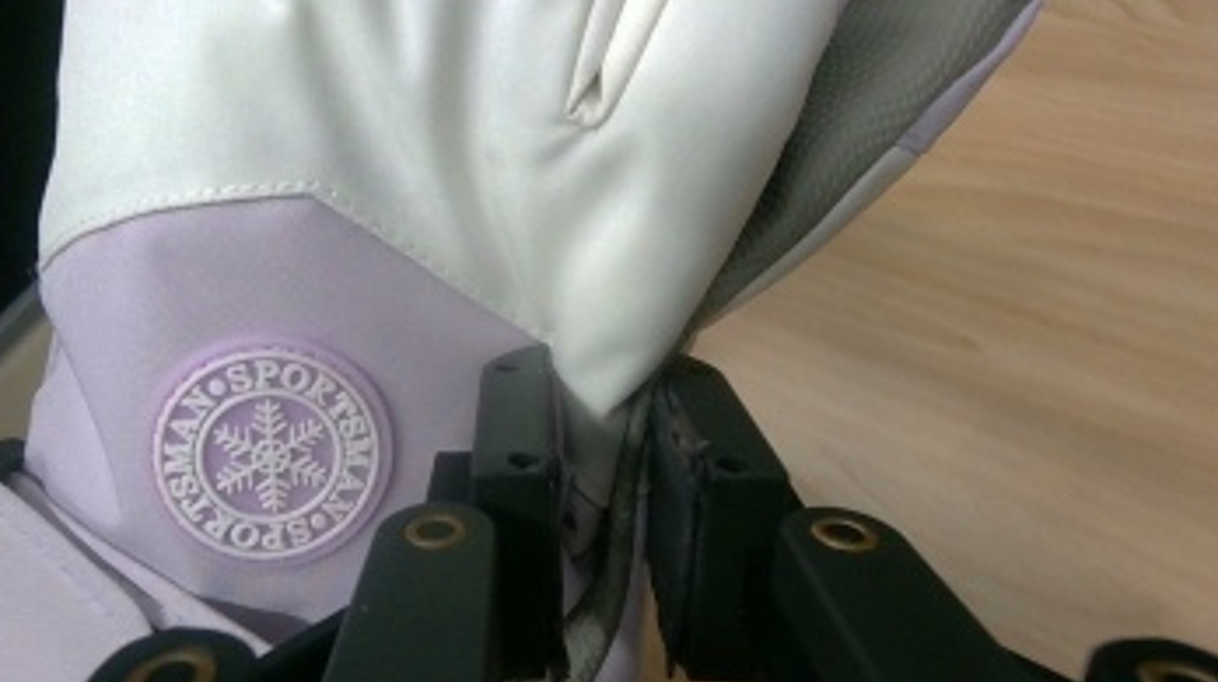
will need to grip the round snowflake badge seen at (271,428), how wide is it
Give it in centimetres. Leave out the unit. 2.8
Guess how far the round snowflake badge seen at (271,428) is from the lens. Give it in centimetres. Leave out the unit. 9.3
